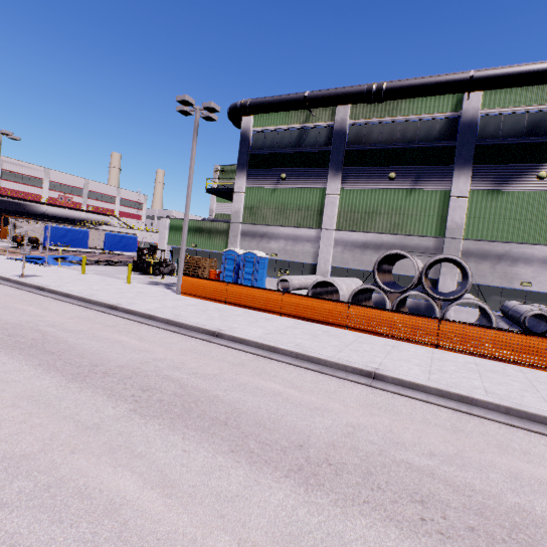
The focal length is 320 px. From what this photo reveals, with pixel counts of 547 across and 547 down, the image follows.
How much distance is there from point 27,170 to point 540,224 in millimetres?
80118

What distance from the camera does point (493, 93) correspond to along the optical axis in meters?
18.1

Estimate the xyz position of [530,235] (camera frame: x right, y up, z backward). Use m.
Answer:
(14.35, 2.12, -17.29)

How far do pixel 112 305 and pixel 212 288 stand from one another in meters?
4.62

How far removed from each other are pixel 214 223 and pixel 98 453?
2442 cm

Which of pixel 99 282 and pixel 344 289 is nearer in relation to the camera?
pixel 344 289

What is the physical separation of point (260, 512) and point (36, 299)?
1385 centimetres

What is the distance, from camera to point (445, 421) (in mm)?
6327

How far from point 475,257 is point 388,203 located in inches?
243

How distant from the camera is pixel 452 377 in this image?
327 inches

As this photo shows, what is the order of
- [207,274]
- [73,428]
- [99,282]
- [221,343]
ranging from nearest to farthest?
1. [73,428]
2. [221,343]
3. [99,282]
4. [207,274]

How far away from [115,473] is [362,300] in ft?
51.3

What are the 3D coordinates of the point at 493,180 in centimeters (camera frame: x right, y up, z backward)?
(1284, 545, -1813)

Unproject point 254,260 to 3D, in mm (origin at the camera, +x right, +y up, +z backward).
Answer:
(-1308, 943, -23383)

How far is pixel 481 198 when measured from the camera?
725 inches

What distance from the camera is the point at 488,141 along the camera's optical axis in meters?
18.2

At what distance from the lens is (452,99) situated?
19.1m

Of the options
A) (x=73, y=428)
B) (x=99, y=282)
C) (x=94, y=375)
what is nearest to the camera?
(x=73, y=428)

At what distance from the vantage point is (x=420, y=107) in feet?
65.6

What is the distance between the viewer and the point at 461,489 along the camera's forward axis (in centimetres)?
436

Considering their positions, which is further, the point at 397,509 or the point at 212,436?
the point at 212,436

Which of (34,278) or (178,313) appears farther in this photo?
(34,278)

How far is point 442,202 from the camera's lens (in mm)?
19378
